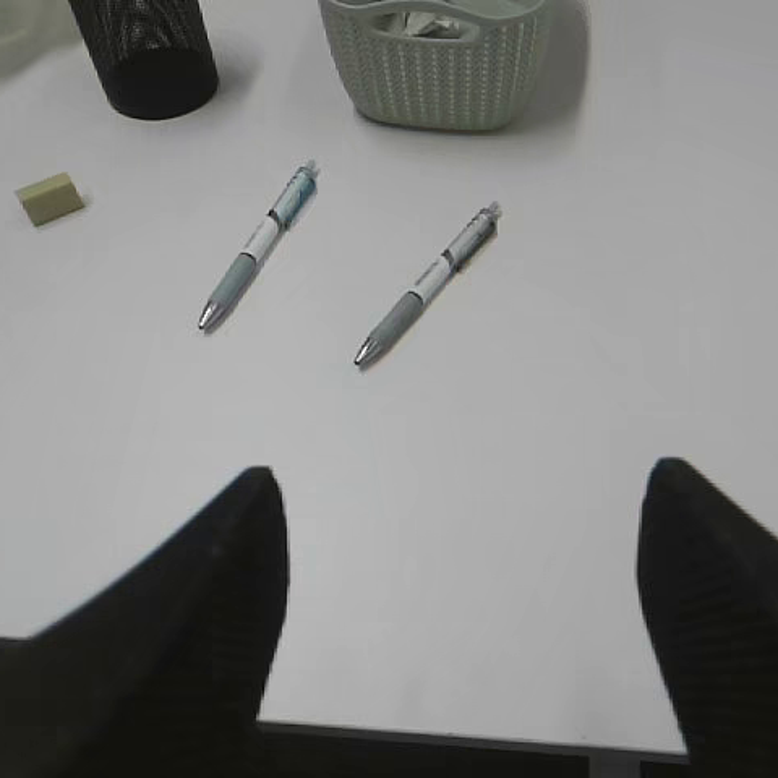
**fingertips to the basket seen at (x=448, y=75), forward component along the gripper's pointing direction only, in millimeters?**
About 432mm, forward only.

